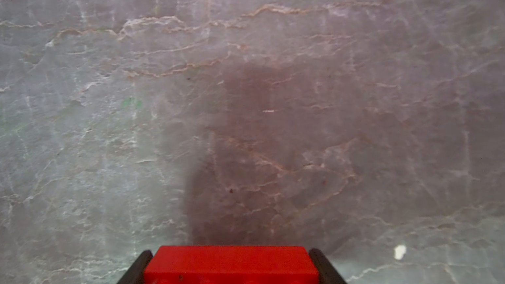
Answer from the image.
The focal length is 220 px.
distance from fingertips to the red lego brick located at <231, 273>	24mm
